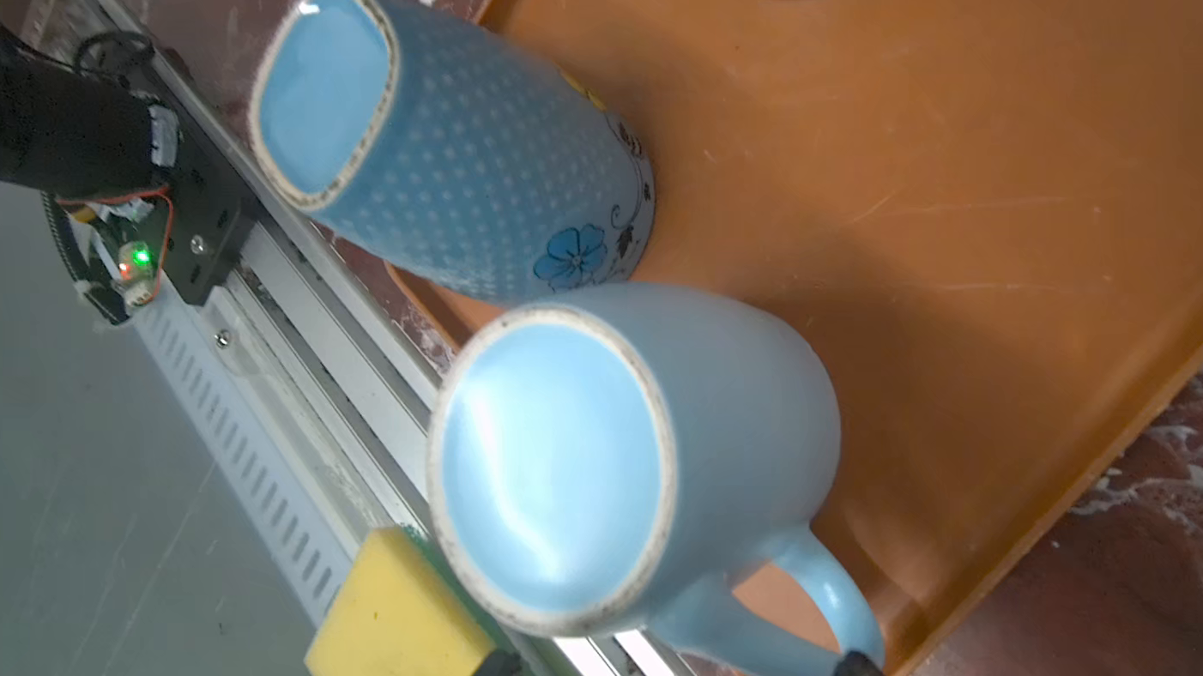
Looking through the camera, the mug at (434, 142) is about 14.0 cm away.
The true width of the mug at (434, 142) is 6.5 cm.
